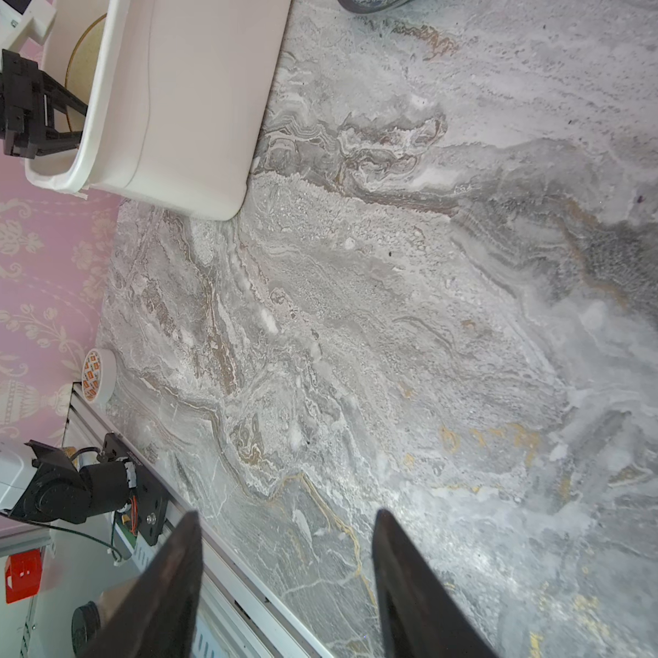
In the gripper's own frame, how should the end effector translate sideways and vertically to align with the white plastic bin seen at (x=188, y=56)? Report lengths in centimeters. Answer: 8.9 cm to the left and 14.1 cm up.
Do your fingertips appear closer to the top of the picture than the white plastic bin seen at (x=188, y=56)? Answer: No.
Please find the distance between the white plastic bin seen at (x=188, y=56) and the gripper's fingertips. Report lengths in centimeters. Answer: 38.0 cm.
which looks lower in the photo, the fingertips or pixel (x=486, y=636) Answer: Pixel (x=486, y=636).
